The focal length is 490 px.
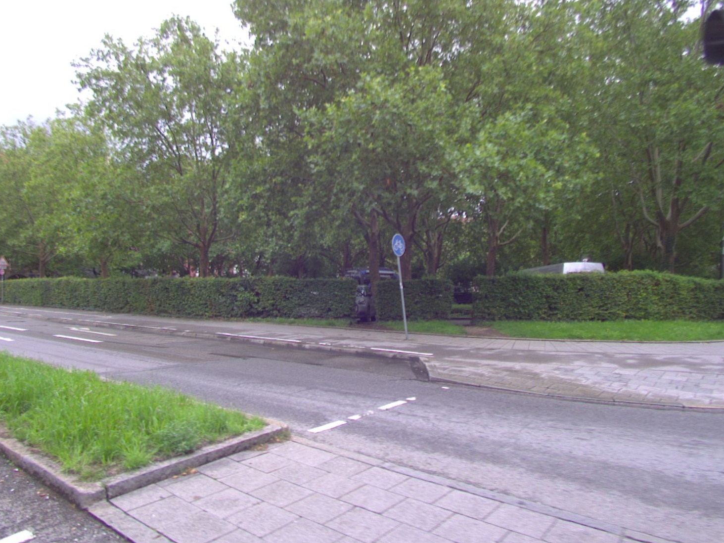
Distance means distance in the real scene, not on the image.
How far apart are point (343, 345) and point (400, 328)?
14.3ft

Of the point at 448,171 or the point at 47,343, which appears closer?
the point at 448,171

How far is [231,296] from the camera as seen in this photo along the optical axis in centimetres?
2072

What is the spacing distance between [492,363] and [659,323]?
406 inches

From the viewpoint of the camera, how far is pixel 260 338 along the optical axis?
1501cm

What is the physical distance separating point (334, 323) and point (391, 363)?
768cm

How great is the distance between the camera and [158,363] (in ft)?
33.3

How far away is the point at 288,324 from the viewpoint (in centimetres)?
1905

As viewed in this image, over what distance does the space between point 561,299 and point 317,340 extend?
30.3 feet

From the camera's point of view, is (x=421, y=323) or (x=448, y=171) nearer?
(x=448, y=171)

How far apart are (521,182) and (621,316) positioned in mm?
9259

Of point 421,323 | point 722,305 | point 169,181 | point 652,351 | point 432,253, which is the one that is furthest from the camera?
point 432,253

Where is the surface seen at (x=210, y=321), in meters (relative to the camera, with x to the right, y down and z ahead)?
(-6.67, 2.15, 21.24)

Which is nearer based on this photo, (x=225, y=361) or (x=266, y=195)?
(x=225, y=361)

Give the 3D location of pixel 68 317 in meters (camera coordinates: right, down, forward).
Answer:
(-15.66, 2.40, 25.17)

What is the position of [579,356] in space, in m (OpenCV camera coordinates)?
(4.59, 1.77, 10.84)

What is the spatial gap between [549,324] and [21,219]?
4292 centimetres

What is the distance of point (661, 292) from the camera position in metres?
18.4

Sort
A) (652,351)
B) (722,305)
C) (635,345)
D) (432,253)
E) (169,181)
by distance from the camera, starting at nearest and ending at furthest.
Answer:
(652,351), (635,345), (722,305), (169,181), (432,253)

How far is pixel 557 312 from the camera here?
18.3m

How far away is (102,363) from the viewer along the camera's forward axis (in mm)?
10037

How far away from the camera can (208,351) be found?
493 inches

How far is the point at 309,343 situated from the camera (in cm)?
1347
